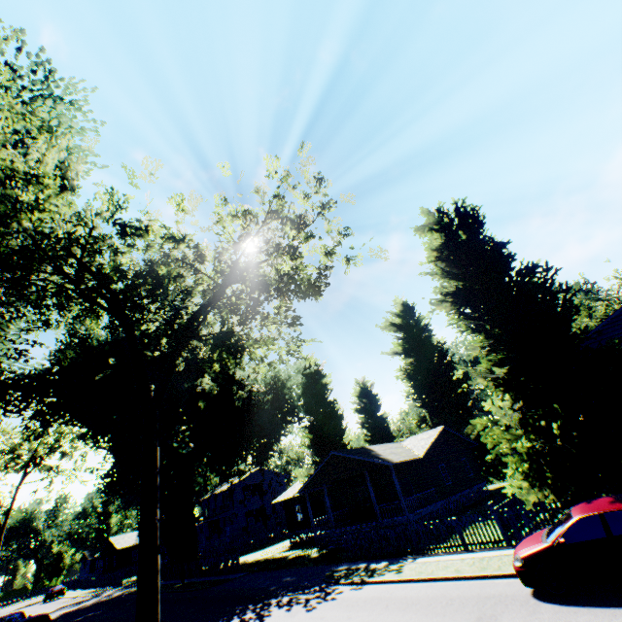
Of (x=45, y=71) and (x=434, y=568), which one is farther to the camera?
(x=45, y=71)

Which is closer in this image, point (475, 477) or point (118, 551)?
point (475, 477)

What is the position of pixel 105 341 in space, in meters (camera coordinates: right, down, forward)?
(-23.94, 3.57, 36.22)

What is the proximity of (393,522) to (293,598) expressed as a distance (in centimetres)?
1103

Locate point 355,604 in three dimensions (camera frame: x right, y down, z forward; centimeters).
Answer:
(162, 1072, 1138)

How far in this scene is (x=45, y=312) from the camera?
8.41 metres

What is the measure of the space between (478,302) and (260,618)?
657 inches

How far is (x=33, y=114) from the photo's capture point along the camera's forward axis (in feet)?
24.8

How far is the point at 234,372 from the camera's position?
3734 centimetres

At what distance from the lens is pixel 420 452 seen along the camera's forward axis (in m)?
26.7

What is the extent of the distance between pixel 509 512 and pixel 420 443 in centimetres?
1653

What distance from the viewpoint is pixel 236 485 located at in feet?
159

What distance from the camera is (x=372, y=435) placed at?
143ft

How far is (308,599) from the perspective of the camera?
528 inches

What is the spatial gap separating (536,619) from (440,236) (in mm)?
14648

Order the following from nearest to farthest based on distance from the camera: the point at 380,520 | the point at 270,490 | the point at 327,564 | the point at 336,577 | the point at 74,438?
the point at 336,577 → the point at 327,564 → the point at 380,520 → the point at 74,438 → the point at 270,490

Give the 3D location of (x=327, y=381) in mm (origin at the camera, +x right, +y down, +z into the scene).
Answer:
(2182, 9586, 42312)

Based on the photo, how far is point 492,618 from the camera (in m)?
7.78

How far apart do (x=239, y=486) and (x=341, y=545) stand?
30.0 m

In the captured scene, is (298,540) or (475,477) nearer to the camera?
(475,477)

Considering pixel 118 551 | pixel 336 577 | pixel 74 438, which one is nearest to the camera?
pixel 336 577

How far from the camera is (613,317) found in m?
22.1

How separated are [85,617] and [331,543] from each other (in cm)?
2039
